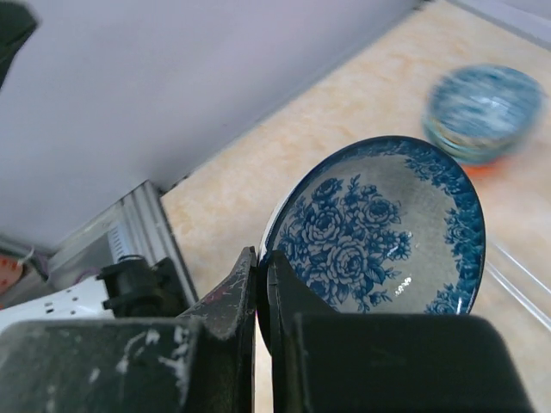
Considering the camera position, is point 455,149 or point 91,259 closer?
point 455,149

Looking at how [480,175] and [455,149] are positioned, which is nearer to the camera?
[455,149]

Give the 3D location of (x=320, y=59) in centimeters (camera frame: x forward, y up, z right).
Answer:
(73.1, 32.6, 9.9)

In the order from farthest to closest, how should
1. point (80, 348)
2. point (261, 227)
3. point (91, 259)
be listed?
point (91, 259) > point (261, 227) > point (80, 348)

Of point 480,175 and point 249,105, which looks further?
point 249,105

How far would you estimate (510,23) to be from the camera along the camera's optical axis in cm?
58.6

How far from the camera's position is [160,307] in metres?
0.485

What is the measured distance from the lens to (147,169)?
28.96 inches

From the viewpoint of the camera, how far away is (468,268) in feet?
0.527

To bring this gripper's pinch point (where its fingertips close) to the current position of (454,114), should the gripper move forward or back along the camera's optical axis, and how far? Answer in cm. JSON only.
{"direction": "forward", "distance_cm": 30.7}

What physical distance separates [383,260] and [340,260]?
2.4cm

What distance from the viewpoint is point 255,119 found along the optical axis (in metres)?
0.728

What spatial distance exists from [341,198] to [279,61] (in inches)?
24.52

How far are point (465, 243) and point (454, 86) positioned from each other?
35.8 cm

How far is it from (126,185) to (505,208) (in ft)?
2.314

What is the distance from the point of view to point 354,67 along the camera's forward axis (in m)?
0.677

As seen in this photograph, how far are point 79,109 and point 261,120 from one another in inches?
13.34

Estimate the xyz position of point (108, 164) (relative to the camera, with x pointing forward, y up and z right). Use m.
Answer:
(0.682, 0.091, -0.340)

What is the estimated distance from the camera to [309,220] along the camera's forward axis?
14.1cm

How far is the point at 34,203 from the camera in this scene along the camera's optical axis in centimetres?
66.4

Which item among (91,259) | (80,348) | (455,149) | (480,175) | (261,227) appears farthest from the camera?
(91,259)

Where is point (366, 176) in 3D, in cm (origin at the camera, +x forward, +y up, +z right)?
(14.7, 1.4, 4.0)

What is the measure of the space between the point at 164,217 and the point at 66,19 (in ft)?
1.200

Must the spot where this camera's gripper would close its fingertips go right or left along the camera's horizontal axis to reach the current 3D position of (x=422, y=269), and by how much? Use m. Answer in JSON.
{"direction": "right", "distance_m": 0.075}

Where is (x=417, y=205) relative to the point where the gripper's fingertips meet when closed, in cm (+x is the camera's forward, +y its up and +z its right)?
(1.0, 2.2, 7.1)

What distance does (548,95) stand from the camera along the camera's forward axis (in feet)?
1.657

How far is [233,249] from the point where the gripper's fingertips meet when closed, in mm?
453
